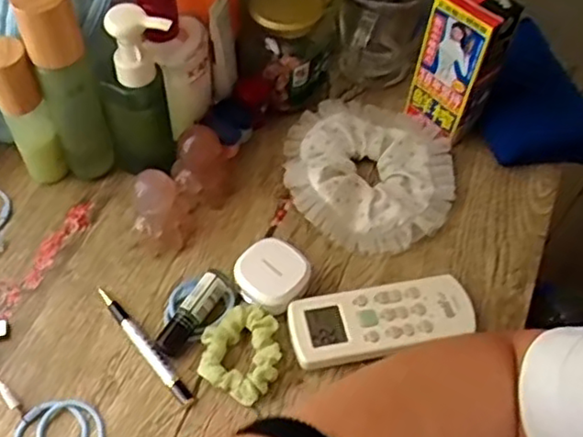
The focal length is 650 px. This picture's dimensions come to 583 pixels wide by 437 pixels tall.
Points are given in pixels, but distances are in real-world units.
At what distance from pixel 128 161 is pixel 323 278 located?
0.189 m

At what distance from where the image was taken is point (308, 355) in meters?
0.445

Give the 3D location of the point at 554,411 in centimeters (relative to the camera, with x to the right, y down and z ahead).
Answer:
(12.5, 9.2, 32.1)

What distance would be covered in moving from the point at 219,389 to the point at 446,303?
0.563 ft

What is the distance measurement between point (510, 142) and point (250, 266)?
26.0 centimetres

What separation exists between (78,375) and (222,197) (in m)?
0.182

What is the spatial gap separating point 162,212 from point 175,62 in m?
0.120

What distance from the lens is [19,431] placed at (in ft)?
1.384

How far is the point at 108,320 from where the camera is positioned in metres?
0.473

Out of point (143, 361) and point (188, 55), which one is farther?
point (188, 55)

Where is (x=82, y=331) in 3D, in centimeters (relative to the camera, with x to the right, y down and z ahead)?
(-15.5, 8.4, 46.8)

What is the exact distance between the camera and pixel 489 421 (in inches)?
13.16

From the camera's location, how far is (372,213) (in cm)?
52.0

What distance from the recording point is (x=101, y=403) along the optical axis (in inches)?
17.28

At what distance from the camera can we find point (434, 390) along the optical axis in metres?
0.331

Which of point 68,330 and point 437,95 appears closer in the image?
point 68,330

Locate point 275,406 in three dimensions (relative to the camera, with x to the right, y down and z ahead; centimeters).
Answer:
(-1.1, 12.9, 44.5)

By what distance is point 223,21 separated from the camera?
52.5cm

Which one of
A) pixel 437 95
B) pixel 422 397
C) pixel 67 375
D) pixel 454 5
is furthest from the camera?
pixel 437 95

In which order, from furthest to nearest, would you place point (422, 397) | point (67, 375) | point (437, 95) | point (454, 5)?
point (437, 95)
point (454, 5)
point (67, 375)
point (422, 397)

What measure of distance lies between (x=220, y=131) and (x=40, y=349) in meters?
0.229

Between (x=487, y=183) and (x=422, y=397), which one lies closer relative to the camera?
(x=422, y=397)

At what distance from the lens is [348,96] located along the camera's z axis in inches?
24.14
